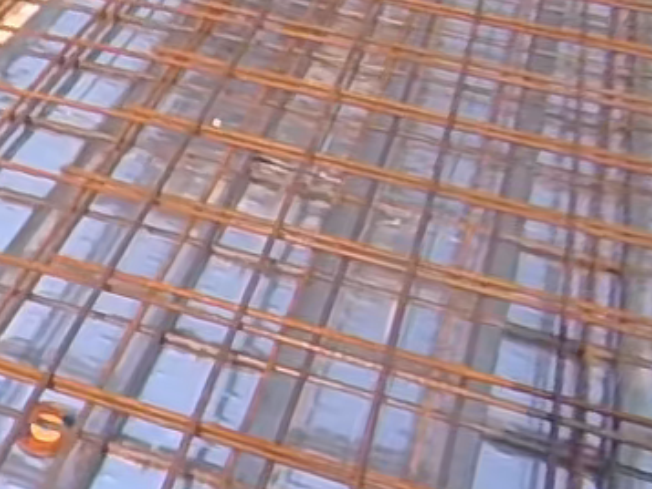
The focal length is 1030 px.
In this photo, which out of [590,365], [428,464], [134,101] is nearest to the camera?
[428,464]

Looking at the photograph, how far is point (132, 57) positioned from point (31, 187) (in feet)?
1.147

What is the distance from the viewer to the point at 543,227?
1297 millimetres

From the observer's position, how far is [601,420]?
3.484 ft

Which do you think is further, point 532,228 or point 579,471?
point 532,228

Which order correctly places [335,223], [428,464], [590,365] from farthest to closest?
[335,223], [590,365], [428,464]

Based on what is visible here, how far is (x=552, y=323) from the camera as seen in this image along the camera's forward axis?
45.28 inches

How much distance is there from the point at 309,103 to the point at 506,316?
1.354 feet

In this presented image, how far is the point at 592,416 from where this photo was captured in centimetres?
107.1

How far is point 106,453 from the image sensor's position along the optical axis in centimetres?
95.1

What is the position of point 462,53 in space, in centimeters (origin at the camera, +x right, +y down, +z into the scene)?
(20.4, -29.1, 161.4)

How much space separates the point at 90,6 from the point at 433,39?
0.557 metres

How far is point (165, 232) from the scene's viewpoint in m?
1.192

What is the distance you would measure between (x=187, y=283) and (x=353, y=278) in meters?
0.220

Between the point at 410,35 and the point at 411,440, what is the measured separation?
0.790 metres

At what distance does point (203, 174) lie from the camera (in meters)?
1.315

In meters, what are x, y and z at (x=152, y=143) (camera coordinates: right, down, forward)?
(-0.241, -0.141, 1.411)

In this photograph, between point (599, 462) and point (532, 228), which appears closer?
point (599, 462)

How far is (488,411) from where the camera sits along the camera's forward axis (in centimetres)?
105.1

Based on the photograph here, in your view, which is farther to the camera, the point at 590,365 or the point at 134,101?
the point at 134,101

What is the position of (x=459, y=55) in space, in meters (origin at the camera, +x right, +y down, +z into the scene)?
(0.198, -0.287, 1.606)

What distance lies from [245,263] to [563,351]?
0.348 metres

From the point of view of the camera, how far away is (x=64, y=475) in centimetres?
91.5
